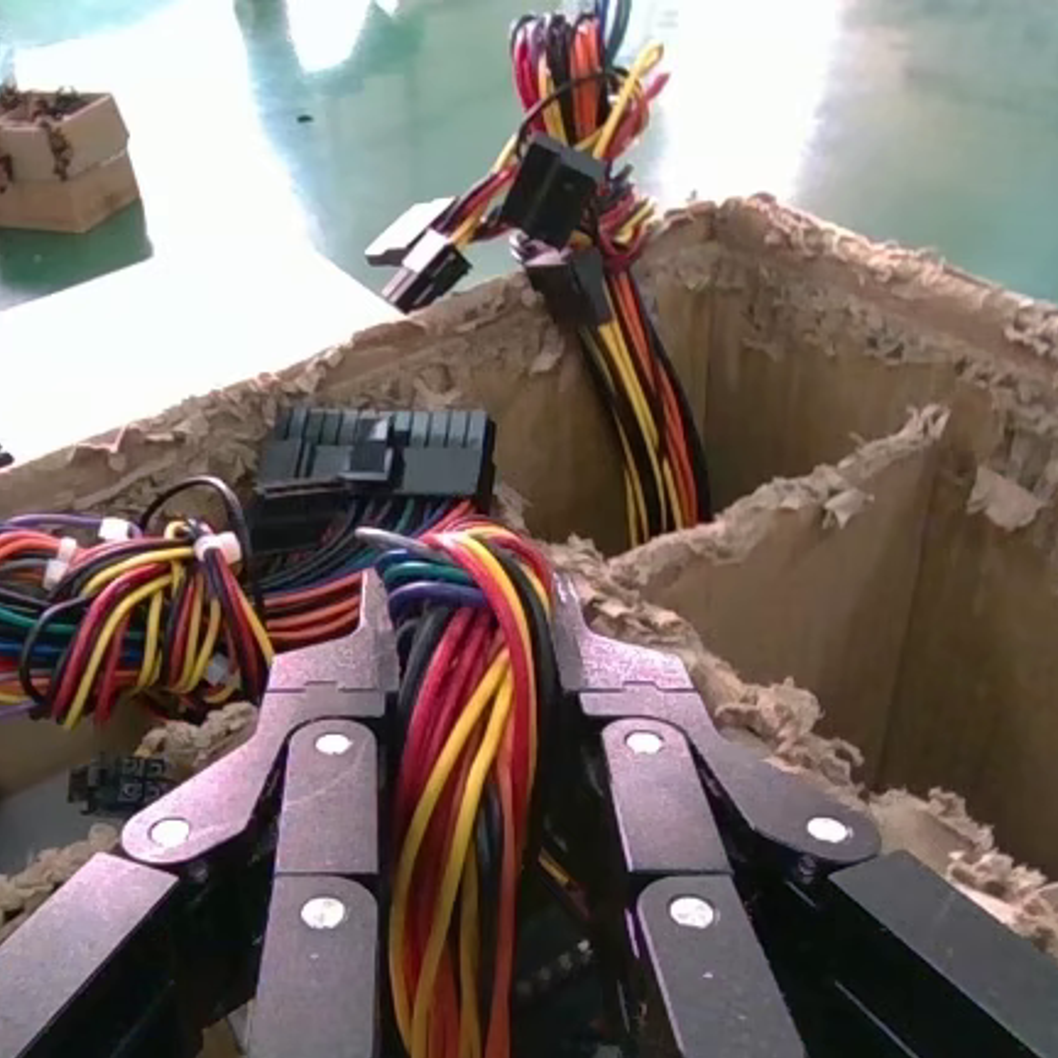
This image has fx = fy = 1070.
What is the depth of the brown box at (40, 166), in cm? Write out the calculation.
Actual size ≈ 35.6 cm
Opposite edges: (36, 230), (46, 90)
Size in the image = √((46 − 36)² + (230 − 90)²) = 140 px
Depth = focal length × actual size / size in the image = 1070 × 35.6 / 140 = 272.1 cm
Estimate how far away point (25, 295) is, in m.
2.609
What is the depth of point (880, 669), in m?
0.263
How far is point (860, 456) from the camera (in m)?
0.226
